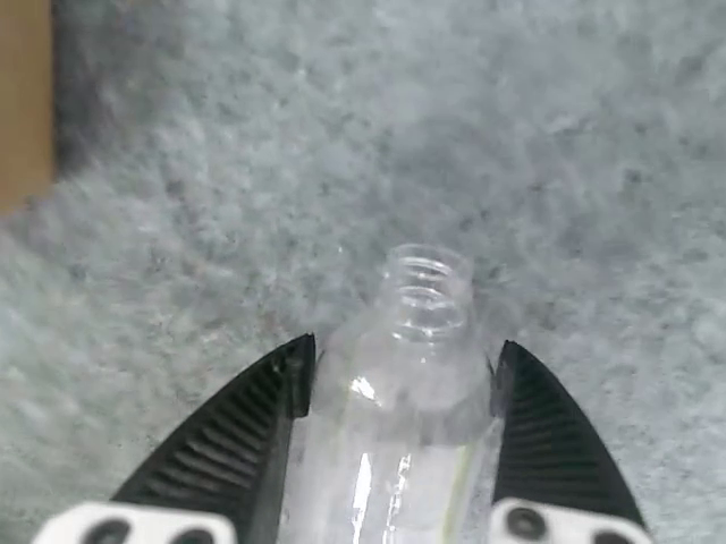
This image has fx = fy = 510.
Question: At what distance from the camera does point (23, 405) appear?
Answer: Approximately 154 millimetres

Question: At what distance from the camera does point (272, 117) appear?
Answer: Approximately 113 millimetres

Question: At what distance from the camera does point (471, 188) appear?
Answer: Approximately 118 millimetres

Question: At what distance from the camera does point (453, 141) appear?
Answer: Approximately 114 millimetres

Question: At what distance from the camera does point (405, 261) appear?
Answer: Approximately 126 millimetres

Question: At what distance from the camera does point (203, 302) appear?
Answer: Approximately 135 millimetres

